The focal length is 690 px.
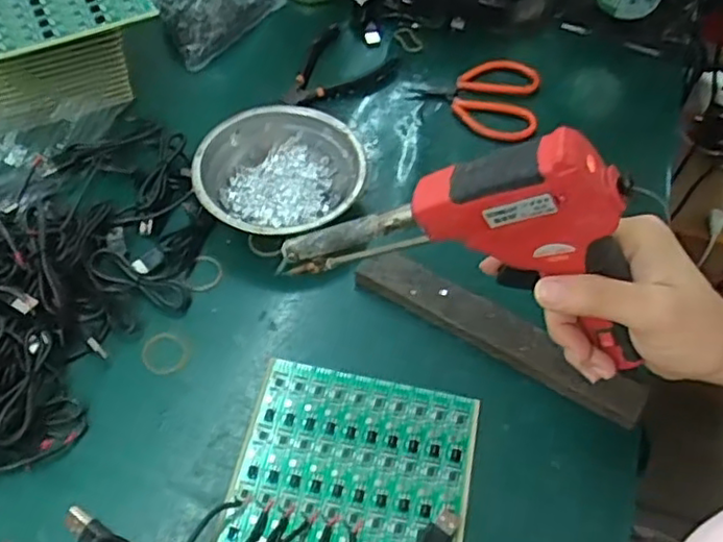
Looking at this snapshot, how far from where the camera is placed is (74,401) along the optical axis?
43.7cm

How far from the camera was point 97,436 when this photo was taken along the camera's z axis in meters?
0.431

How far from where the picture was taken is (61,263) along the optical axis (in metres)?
0.463

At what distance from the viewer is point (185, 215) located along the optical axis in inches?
20.79

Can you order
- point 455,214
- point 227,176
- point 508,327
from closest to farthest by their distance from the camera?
point 455,214, point 508,327, point 227,176

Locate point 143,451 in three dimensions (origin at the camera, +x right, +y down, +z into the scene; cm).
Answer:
(-13.7, 11.3, 42.8)

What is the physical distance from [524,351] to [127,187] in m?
0.329

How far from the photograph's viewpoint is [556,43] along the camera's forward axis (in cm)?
64.1

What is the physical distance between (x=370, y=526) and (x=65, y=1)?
43.1cm

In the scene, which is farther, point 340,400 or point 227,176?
point 227,176

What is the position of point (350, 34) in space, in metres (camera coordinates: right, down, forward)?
(-0.011, -0.230, 0.668)

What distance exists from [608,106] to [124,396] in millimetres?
512

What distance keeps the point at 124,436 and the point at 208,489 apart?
0.066 m

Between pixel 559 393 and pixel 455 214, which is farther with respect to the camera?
pixel 559 393

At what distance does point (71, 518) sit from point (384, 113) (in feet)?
1.302

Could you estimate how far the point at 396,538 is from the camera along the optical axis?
0.401 m

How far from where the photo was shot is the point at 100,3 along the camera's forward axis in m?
0.507

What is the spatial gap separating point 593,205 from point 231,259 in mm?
322

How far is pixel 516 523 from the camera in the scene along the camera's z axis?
0.409 m

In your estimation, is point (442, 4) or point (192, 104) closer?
point (442, 4)

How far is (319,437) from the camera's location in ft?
1.427

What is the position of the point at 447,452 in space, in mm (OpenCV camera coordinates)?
(54, 114, 430)

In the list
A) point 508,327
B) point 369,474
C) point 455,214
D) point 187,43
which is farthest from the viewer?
point 187,43
